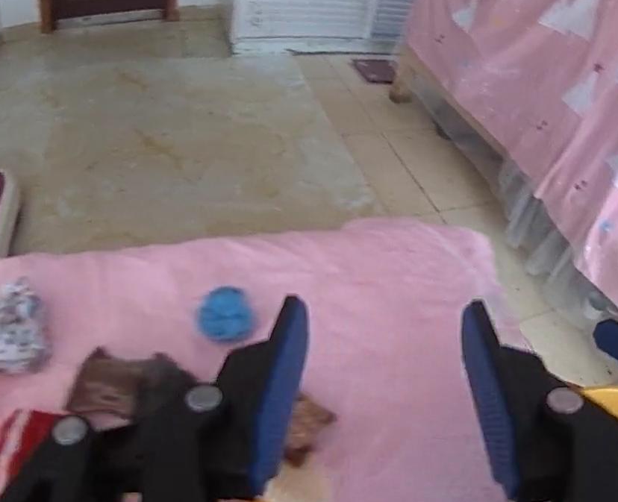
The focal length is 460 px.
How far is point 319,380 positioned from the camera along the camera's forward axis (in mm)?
273

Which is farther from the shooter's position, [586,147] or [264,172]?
[264,172]

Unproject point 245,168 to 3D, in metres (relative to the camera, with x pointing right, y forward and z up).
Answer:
(-0.228, 1.616, 0.288)

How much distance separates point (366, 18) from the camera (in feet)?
7.56

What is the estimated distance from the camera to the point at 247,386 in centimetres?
8.9

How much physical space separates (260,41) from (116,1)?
1.02 m

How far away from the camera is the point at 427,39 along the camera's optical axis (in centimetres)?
170.9

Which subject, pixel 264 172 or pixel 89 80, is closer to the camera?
pixel 264 172

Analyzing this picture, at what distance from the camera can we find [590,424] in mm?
64

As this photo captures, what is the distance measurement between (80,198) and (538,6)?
1.66 meters

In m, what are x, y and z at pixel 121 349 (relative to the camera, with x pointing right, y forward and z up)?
(-0.120, 0.269, -0.063)

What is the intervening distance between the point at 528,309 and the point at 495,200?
52.1 cm

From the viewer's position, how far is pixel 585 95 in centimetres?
111.8

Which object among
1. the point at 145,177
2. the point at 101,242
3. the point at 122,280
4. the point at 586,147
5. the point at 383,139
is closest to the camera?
the point at 122,280

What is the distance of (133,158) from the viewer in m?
1.59

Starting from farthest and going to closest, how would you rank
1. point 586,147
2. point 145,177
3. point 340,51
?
point 340,51 > point 145,177 > point 586,147

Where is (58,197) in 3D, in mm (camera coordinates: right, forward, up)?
(-869, 1406, 160)

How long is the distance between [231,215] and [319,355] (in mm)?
1205

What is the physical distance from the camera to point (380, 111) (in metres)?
2.00

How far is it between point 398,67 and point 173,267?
1926 mm

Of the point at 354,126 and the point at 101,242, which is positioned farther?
the point at 354,126

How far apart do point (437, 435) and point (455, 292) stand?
0.11m

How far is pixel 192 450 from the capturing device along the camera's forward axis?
0.228ft
